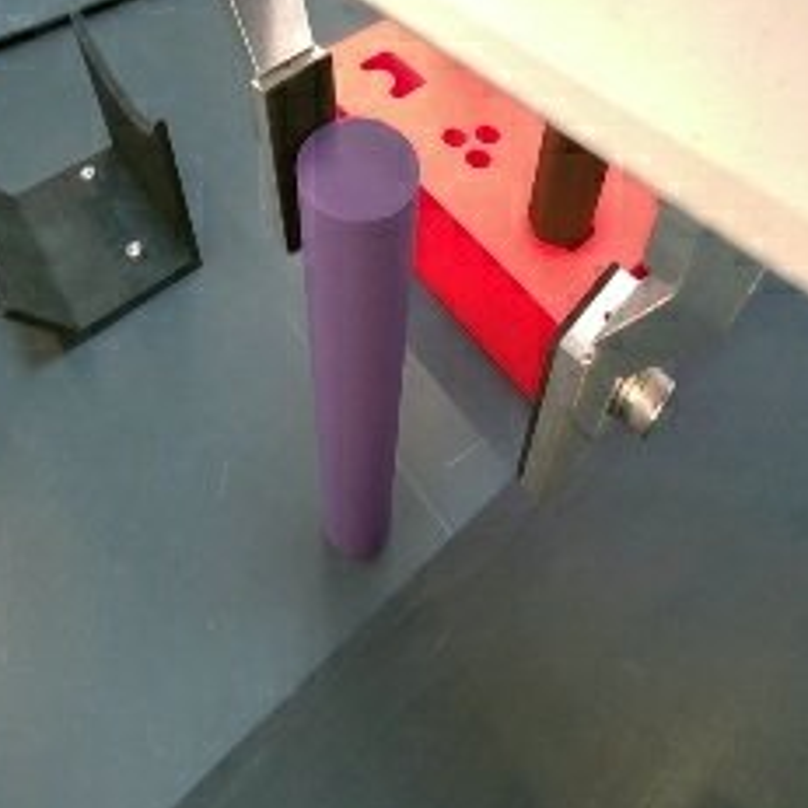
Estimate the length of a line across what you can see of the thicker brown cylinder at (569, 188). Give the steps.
Actual size ≈ 3.0 cm
Edges: (536, 181), (598, 195)
Size in the image = √((598 − 536)² + (195 − 181)²) = 64 px
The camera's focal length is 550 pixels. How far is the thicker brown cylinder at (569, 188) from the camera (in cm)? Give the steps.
Distance = focal length × actual size / size in the image = 550 × 3.0 / 64 = 25.8 cm
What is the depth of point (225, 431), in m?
0.288
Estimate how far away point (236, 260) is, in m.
0.347
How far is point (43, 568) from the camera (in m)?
0.254
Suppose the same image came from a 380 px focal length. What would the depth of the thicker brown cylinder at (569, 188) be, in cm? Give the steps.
Distance = focal length × actual size / size in the image = 380 × 3.0 / 64 = 17.8 cm
